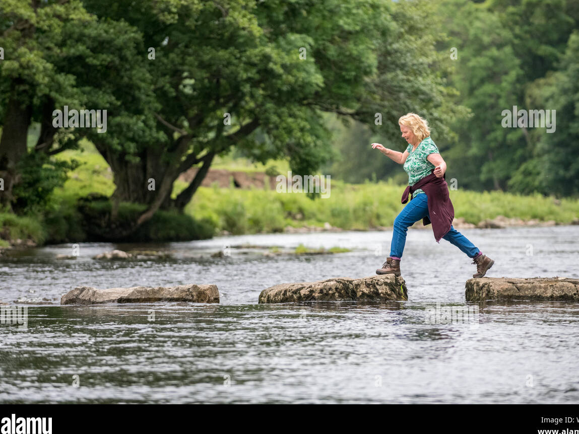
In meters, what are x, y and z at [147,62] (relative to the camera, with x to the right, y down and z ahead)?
(-4.65, -5.08, 29.33)

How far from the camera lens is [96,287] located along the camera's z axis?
49.3ft

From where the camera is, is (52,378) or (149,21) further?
(149,21)

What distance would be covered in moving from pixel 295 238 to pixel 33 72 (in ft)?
49.5

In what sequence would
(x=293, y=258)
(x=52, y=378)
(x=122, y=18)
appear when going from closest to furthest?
1. (x=52, y=378)
2. (x=293, y=258)
3. (x=122, y=18)

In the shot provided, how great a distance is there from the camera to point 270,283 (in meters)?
15.6

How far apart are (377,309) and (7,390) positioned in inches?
225

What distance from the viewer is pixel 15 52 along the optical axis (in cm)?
2514

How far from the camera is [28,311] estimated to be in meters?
11.1

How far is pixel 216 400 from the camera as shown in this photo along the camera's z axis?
5879mm

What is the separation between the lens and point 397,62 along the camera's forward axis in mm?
34757

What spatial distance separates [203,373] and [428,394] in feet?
5.76

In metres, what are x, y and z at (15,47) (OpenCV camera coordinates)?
(-7.84, -4.85, 25.56)

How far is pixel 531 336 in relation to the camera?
8.45 meters

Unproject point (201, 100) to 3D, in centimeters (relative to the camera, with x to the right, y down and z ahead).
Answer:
(-313, -417, 3184)

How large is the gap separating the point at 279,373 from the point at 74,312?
4.92 m

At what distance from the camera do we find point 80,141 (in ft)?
99.1

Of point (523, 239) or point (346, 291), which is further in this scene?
point (523, 239)

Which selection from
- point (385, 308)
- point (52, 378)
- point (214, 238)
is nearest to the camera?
point (52, 378)

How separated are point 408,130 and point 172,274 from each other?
7608 millimetres

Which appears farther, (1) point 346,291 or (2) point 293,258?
(2) point 293,258

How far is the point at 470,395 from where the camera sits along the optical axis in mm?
5943

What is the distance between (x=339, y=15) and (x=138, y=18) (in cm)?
713
